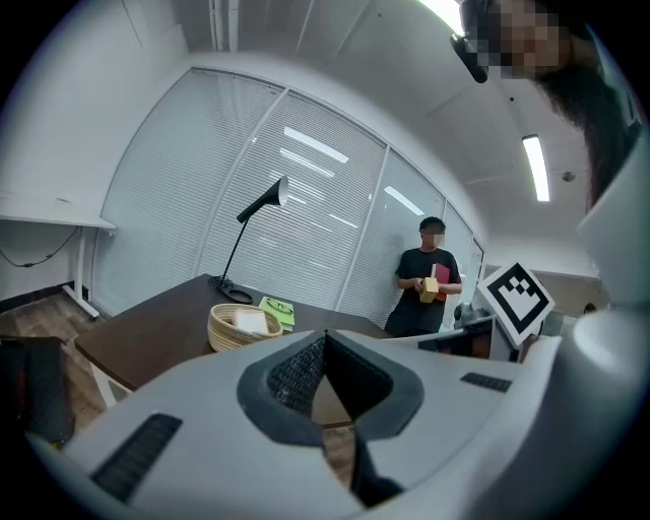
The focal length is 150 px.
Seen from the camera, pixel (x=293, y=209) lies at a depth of 102.6cm.
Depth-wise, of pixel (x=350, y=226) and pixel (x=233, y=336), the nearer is pixel (x=233, y=336).
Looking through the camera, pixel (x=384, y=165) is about 125.5cm away.
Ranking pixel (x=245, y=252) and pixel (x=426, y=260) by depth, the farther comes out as pixel (x=426, y=260).
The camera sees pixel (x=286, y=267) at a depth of 103.1cm.
